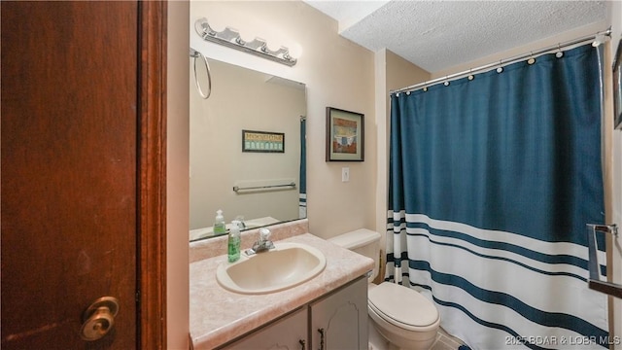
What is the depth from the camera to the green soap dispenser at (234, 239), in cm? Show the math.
Edge pixels: (234, 220), (233, 262)
Real size across the line of sight ≈ 18.9 cm
Size in the image = √((234 - 233)² + (262 - 220)²) = 42 px
Focal length ≈ 220 px
Distance from the camera = focal length × real size / size in the image = 220 × 18.9 / 42 = 99.0 cm
